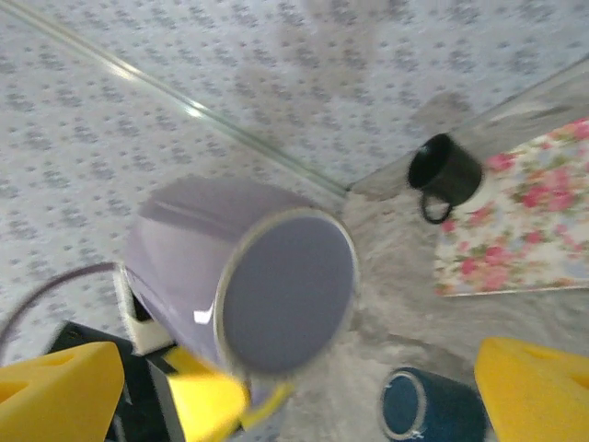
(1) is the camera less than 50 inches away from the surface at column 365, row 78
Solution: Yep
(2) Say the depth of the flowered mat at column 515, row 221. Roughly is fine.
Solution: 18 inches
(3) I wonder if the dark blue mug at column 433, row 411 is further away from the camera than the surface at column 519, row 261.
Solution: Nope
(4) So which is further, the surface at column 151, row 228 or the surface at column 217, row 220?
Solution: The surface at column 151, row 228
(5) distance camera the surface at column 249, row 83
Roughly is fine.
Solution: 30 inches
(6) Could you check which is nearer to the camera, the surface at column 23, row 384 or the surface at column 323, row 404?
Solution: The surface at column 23, row 384
